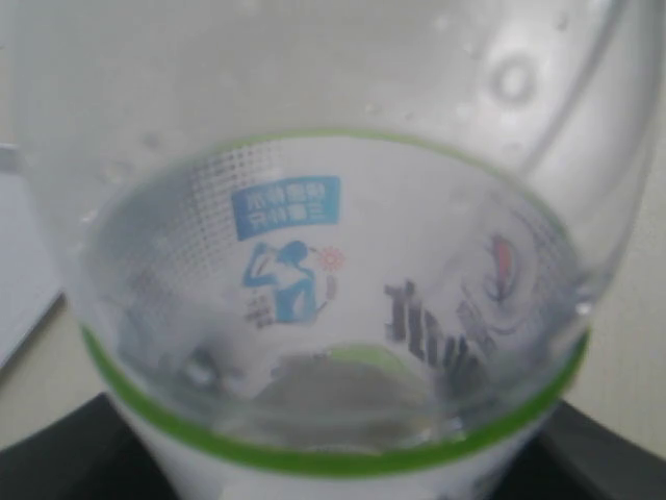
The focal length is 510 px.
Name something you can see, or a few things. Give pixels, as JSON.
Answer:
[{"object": "bottle", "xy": [333, 240]}]

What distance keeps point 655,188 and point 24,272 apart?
343 millimetres

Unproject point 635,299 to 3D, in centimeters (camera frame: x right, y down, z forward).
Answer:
(13.5, 3.2, 23.0)

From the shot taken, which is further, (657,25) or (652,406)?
(657,25)

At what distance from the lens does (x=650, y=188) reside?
275 millimetres

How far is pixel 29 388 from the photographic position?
0.234 metres

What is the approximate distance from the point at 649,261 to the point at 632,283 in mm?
17

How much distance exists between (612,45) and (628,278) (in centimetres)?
20.2

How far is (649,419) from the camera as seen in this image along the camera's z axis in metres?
0.195

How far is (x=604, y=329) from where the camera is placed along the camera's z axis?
0.726 ft

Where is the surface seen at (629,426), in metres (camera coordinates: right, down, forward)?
(0.112, 0.075, 0.194)

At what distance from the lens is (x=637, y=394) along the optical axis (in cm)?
20.2

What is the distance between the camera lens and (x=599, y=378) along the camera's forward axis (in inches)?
8.15

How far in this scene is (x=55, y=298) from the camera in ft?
0.877

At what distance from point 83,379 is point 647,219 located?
0.924 ft

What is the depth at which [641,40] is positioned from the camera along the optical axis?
0.364 meters

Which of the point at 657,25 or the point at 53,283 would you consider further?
the point at 657,25

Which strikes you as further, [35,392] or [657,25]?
[657,25]
